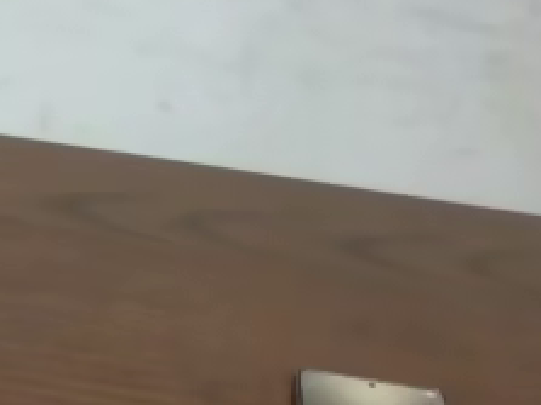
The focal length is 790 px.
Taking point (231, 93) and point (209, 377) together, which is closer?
point (209, 377)

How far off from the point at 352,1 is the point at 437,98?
10.3 centimetres

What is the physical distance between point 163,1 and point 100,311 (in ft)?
0.815

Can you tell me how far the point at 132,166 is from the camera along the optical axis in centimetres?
59.1

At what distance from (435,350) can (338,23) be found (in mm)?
254

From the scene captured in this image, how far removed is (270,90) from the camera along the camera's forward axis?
0.604m

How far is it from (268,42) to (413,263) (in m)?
0.190

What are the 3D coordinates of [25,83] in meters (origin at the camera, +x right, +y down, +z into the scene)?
(-0.181, -0.087, 0.574)

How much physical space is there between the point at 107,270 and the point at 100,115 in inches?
6.95

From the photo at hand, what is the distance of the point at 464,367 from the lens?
1.477 ft

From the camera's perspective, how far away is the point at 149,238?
1.635 feet

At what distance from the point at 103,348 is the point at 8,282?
0.239 feet

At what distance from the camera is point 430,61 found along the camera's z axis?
614 millimetres

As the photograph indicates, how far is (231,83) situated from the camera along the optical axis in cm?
59.8

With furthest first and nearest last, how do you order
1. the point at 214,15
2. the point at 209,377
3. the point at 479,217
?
the point at 479,217 > the point at 214,15 > the point at 209,377

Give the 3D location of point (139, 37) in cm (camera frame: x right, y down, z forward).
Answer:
(-9.5, -11.8, 57.2)

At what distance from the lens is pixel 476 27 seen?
0.608 metres

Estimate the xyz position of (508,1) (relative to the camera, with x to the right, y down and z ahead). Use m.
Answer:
(0.167, -0.142, 0.602)

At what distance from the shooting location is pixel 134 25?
56.8 cm

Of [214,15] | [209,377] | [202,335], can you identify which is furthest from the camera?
[214,15]

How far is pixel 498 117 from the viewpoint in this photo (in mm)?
642

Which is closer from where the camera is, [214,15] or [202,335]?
[202,335]

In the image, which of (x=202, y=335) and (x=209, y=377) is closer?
(x=209, y=377)
